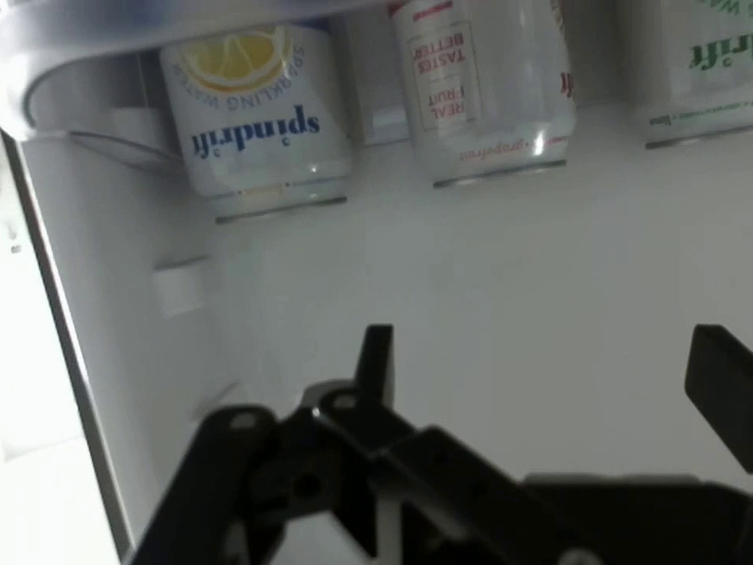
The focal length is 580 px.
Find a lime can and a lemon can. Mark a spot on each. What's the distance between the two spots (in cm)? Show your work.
Lime can: pixel (718, 71), depth ≈ 21.1 cm
Lemon can: pixel (260, 117), depth ≈ 20.3 cm
Difference in the image plane ≈ 16.6 cm
Depth difference = 21.1 - 20.3 = 0.8 cm
Distance = √(difference in the image plane² + depth difference²) = √(16.6² + 0.8²) = 16.6 cm
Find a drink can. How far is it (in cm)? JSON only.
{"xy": [488, 89], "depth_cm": 19.8}
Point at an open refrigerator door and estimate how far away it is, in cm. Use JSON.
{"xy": [515, 259], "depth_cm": 28.3}
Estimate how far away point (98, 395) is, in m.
0.200
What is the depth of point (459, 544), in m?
0.080
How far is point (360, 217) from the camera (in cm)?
27.2
